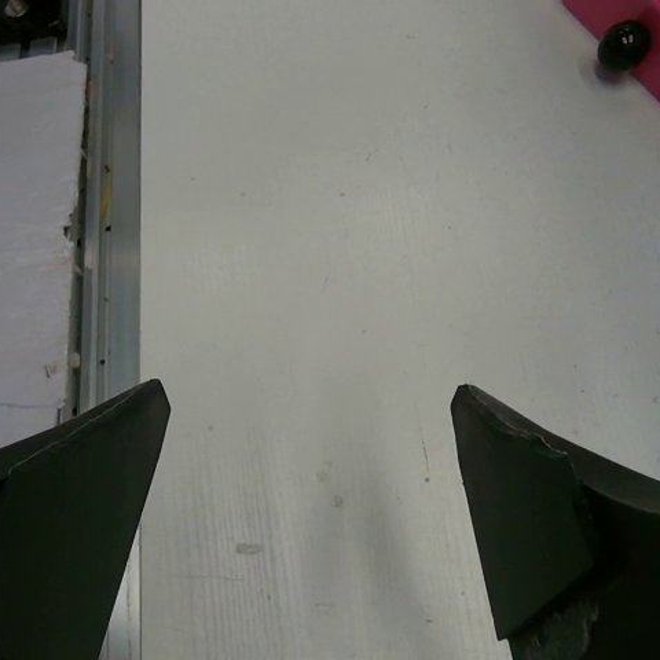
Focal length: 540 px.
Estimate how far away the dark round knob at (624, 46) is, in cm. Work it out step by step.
Real size ≈ 2.8 cm
Edges: (608, 30), (639, 61)
Apparent size = sqrt((639 - 608)^2 + (61 - 30)^2) = 44 px
Depth = focal length * real size / apparent size = 540 * 2.8 / 44 = 34.4 cm
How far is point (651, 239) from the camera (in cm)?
32.1
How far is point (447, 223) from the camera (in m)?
0.335
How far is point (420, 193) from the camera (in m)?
0.344
